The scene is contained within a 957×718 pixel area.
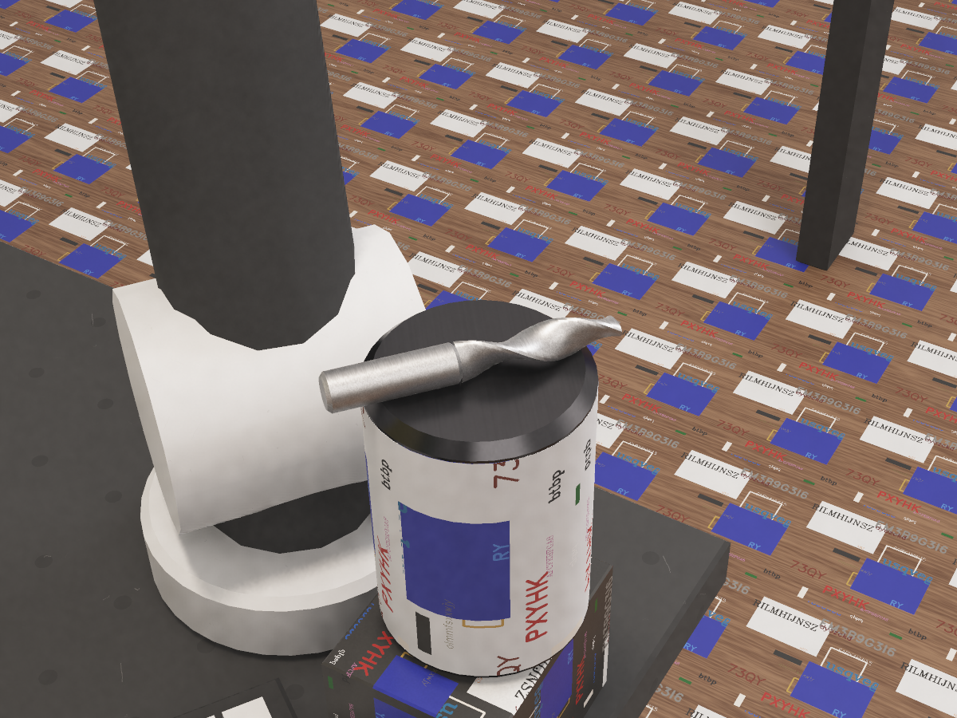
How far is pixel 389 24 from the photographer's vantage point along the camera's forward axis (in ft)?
8.13

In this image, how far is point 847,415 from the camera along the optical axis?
177.4 cm

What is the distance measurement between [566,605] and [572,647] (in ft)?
0.13

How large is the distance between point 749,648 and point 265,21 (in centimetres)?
114.5

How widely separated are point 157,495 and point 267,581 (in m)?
0.07

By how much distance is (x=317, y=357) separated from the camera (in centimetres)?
55.8

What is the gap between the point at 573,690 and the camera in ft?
1.86

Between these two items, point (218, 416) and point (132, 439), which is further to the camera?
point (132, 439)

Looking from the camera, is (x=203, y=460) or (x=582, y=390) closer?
(x=582, y=390)

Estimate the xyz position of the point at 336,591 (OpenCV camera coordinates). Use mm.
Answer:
(-55, 90, 599)

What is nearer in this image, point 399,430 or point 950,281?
point 399,430

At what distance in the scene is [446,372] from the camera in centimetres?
46.2

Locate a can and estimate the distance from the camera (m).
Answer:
(483, 499), 0.462 m

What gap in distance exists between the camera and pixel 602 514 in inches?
26.52

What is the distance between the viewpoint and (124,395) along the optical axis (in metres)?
0.74

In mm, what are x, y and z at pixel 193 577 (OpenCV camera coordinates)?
(-111, 86, 606)

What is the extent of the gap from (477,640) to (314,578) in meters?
0.12

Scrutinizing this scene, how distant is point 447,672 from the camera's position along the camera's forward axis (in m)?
0.52
